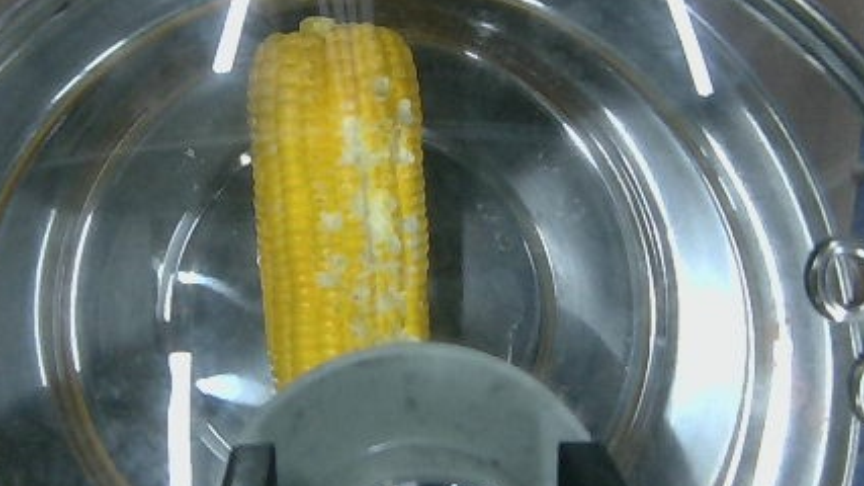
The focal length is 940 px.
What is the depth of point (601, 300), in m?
0.293
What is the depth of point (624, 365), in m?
0.288
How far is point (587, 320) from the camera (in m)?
0.297
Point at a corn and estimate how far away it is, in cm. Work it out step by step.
Pixel: (334, 110)
Edges: (256, 203), (424, 193)
Span in the image = √((424 - 256)² + (203 - 193)²) = 168 px
Real span ≈ 4.9 cm
Depth = focal length × real span / span in the image = 940 × 4.9 / 168 = 27.4 cm
